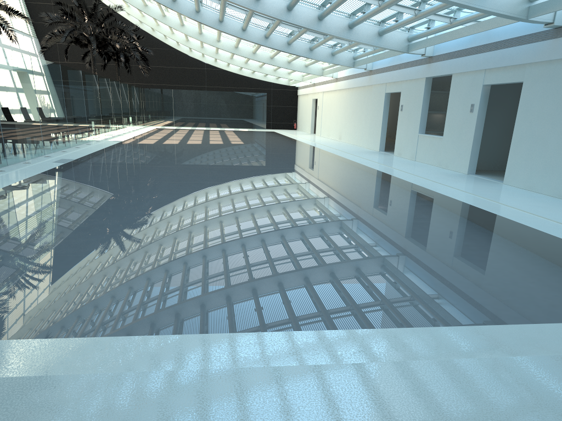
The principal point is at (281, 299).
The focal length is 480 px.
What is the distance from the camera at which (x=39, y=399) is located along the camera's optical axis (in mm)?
2558

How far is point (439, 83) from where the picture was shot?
1717cm

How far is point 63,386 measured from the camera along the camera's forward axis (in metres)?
2.69

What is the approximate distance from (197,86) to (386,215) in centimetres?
3378

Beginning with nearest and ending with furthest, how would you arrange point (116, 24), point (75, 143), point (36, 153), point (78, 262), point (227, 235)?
point (78, 262)
point (227, 235)
point (36, 153)
point (75, 143)
point (116, 24)

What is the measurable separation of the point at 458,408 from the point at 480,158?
13412mm

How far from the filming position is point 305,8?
14.1 m

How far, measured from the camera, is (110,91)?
2387 centimetres

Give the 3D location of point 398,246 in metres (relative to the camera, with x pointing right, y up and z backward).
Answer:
(1.46, 0.66, -5.95)

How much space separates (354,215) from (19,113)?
986cm

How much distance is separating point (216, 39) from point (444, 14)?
16.1 meters

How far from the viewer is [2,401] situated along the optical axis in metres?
2.53

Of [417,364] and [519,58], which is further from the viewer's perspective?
[519,58]

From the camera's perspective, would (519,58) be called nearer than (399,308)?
No

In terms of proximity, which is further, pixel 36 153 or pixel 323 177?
pixel 36 153

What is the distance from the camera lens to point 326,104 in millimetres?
29080

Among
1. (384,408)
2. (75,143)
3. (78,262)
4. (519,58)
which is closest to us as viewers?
(384,408)

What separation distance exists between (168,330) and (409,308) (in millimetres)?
1986

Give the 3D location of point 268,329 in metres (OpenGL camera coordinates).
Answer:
(-0.10, -0.22, -3.58)

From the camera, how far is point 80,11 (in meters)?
24.4

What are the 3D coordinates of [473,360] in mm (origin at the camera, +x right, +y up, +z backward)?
(1263, -400, -3133)

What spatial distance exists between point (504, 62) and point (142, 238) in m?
10.1

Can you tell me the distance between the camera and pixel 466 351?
3.30 m
